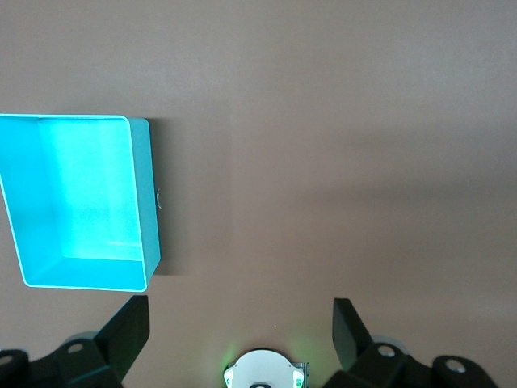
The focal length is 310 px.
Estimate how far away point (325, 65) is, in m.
0.550
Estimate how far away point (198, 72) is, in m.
0.563
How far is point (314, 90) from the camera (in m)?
0.563
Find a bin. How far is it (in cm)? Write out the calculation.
Pixel: (149, 203)
Opposite edges: (80, 115), (80, 288)
Size in pixels = 288 - 115 = 173 px
Real size ~ 33.0 cm
Distance from the camera = focal length * real size / size in pixels = 310 * 33.0 / 173 = 59.1 cm
